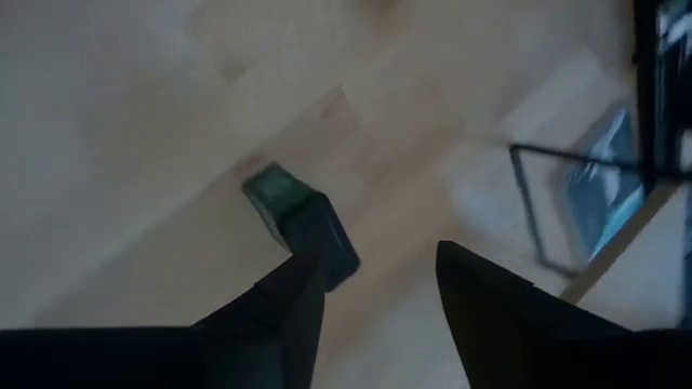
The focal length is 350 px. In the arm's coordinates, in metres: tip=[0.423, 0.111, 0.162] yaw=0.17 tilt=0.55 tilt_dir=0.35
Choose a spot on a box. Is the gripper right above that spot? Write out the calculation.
Box: at (297, 220)
Where the gripper would land: (244, 170)
Gap right in the picture ≈ 0.005 m
Gap up in the picture ≈ -0.013 m
Picture right, in the arm's axes = (cos(yaw), sin(yaw)) = (cos(0.17), sin(0.17)) = (0.986, 0.169)
Picture up, in the arm's axes = (-sin(yaw), cos(yaw)) = (-0.169, 0.986)
Move = gap right × picture right + gap up × picture up = 0.005 × (0.986, 0.169) + (-0.013) × (-0.169, 0.986) = (0.007, -0.012) m
Goal = tip + move = (0.423, 0.111) + (0.007, -0.012) = (0.430, 0.099) m
Length of the move = √(0.007² + (-0.012)²) = 0.014 m
Lined up (within 0.02 m)? 0.014 < 0.02, so yes
